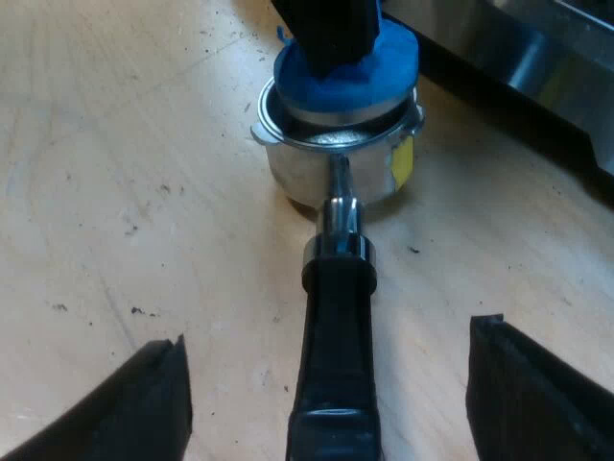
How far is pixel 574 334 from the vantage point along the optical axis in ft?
0.678

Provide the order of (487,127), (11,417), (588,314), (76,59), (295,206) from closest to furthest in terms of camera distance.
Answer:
(11,417) → (588,314) → (295,206) → (487,127) → (76,59)

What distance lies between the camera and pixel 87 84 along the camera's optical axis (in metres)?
0.281

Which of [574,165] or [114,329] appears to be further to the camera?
[574,165]

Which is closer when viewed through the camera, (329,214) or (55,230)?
(329,214)

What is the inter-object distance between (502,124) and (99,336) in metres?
0.192

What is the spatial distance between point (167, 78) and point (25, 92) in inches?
2.58

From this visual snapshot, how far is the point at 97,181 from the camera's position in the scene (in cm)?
24.6

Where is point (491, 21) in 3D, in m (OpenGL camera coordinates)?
(0.071, 0.088, -0.238)

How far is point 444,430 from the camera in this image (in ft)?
0.613

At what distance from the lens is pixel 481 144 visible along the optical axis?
0.260 m

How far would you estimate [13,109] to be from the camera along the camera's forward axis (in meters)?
0.271

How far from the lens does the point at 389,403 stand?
19.2cm

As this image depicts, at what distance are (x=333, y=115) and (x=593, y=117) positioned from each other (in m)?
0.105

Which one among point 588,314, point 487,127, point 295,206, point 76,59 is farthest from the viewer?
point 76,59

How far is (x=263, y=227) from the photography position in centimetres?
23.3

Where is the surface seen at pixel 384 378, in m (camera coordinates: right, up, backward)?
(0.023, -0.046, -0.197)

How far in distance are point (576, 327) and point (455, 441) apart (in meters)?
0.063

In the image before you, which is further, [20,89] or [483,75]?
[20,89]

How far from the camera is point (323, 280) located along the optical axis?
0.620ft

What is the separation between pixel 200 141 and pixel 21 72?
10.2 cm

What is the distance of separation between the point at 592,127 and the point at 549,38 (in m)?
0.037

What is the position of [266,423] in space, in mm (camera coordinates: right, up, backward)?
(-16, -58, -188)
